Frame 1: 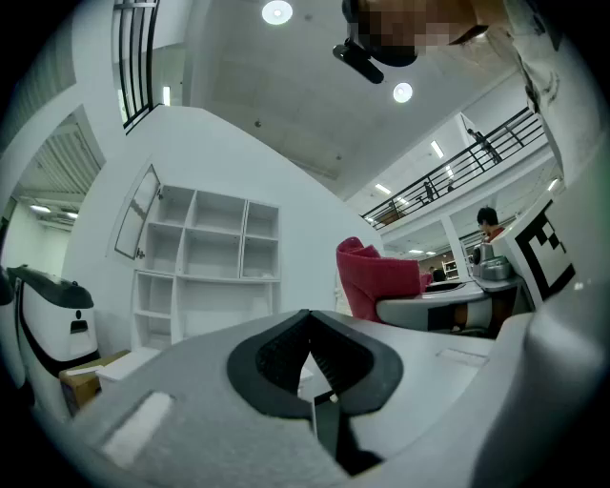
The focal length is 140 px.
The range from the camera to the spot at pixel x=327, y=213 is 6ft.
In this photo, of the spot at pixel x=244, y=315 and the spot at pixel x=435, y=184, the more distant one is the spot at pixel x=435, y=184.
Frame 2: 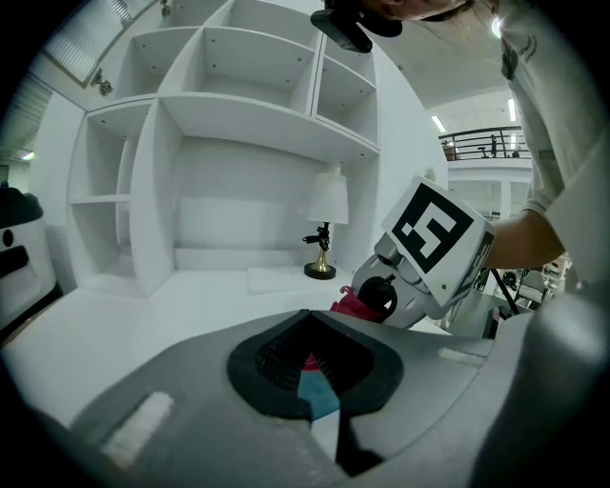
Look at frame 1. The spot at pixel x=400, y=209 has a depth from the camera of 14ft.
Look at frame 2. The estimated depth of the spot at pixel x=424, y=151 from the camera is 3ft.
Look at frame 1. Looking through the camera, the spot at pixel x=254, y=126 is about 11ft away.
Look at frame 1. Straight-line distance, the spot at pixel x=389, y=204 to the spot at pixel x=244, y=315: 16ft.
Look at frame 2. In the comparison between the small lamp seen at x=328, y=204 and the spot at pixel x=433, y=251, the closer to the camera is the spot at pixel x=433, y=251.
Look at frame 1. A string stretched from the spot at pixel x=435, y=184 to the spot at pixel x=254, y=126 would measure 18ft.
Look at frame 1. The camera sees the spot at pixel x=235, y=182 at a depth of 4ft.
